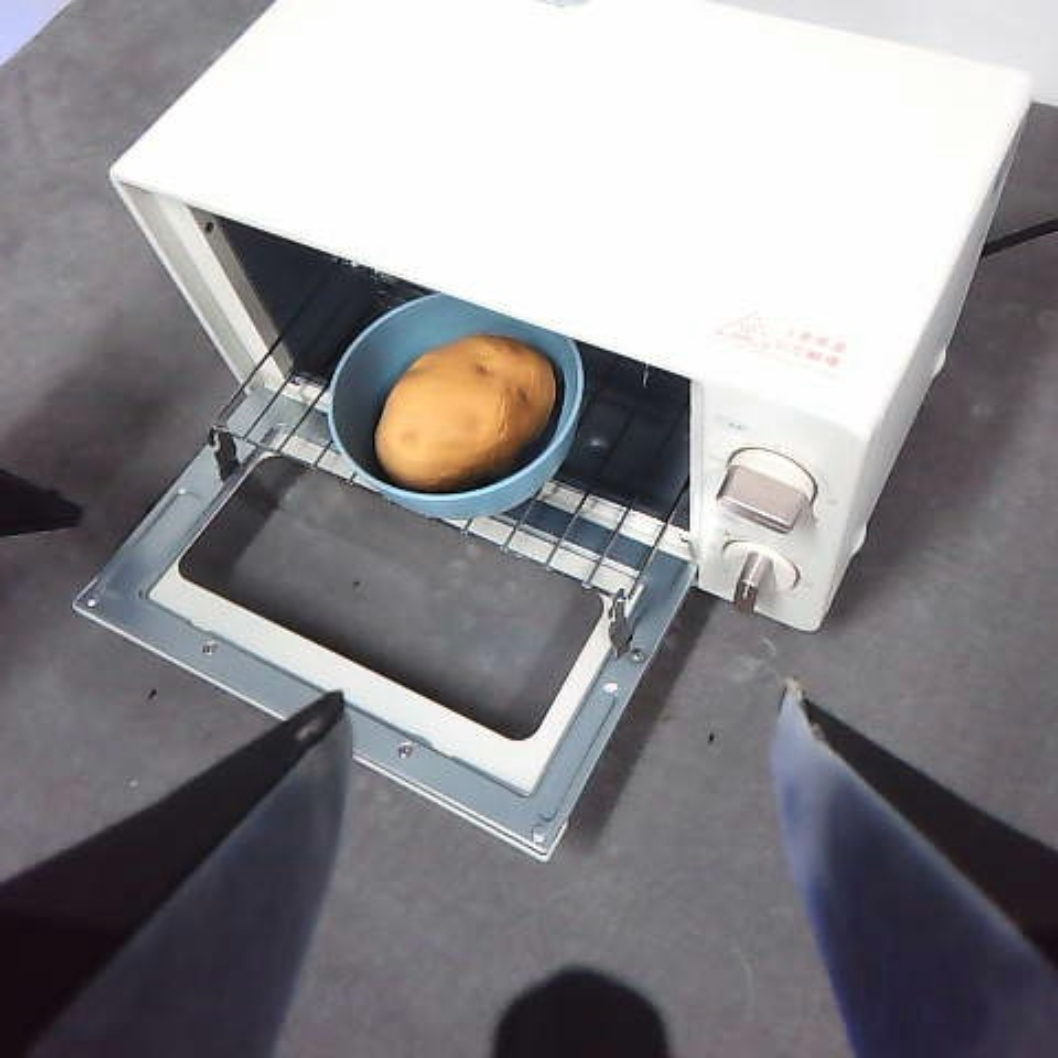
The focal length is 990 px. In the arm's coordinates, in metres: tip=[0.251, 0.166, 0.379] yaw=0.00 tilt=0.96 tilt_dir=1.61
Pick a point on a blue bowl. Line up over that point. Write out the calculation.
Blue bowl: at (373, 366)
Spot straight below the gripper: (602, 1050)
Error right in the image: about -0.101 m
Error up in the image: about 0.272 m
Image right, in the arm's axes = (cos(yaw), sin(yaw)) = (cos(0.00), sin(0.00)) = (1.000, 0.000)
Image up, in the arm's axes = (-sin(yaw), cos(yaw)) = (0.000, 1.000)
Move = error right * image right + error up * image up = -0.101 * (1.000, 0.000) + 0.272 * (0.000, 1.000) = (-0.101, 0.272) m
New position = tip + move = (0.251, 0.166) + (-0.101, 0.272) = (0.150, 0.438) m
Length of the move = sqrt((-0.101)^2 + 0.272^2) = 0.290 m
Lined up already (within 0.02 m)? 0.290 >= 0.02, so no
